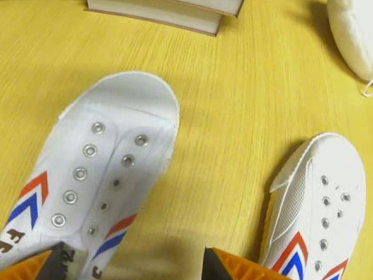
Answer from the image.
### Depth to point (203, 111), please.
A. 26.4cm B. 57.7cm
A

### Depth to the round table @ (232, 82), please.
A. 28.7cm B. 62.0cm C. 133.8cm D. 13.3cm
A

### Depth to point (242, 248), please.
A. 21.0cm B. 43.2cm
A

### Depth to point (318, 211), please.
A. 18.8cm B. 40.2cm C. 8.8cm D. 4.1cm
A

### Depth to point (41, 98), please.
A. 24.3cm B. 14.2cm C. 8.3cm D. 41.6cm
A

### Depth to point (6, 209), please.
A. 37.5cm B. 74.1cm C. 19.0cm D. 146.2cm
C

